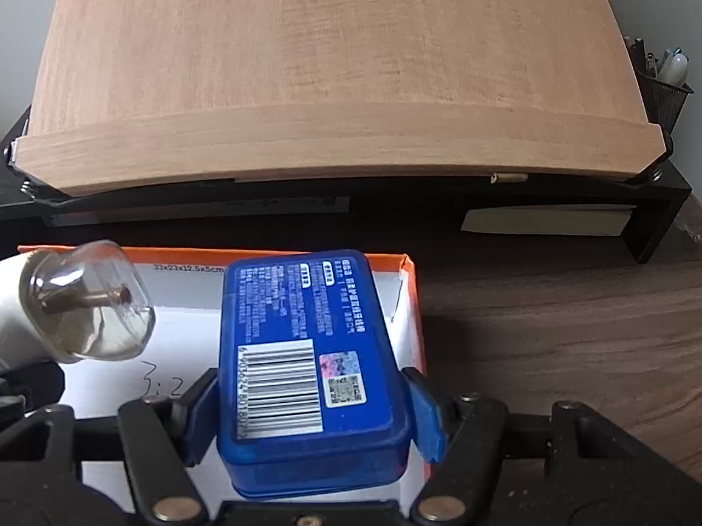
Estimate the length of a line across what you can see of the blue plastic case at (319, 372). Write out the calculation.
Actual size ≈ 5.0 cm
Endpoints: (219, 381), (396, 366)
Size in the image = sqrt((396 - 219)^2 + (381 - 366)^2) = 178 px
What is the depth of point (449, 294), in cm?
26.6
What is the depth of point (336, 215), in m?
0.314
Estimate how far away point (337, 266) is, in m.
0.156
